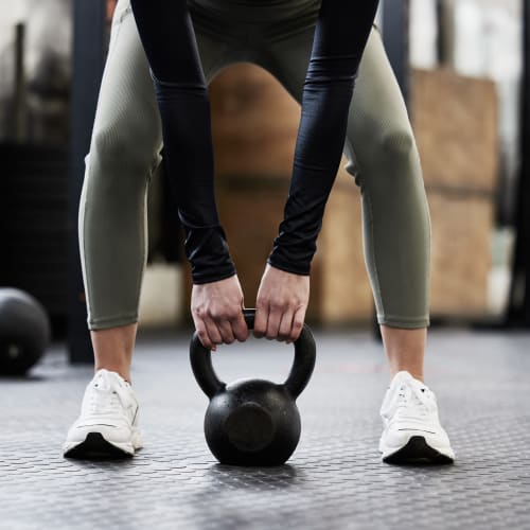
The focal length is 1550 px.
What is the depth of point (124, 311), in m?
2.48
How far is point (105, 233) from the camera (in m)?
2.46
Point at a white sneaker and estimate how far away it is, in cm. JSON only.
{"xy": [412, 424], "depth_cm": 236.3}
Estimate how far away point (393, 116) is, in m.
2.42
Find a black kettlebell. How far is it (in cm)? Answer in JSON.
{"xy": [253, 407], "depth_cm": 227.8}
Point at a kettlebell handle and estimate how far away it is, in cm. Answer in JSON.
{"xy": [292, 380], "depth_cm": 233.9}
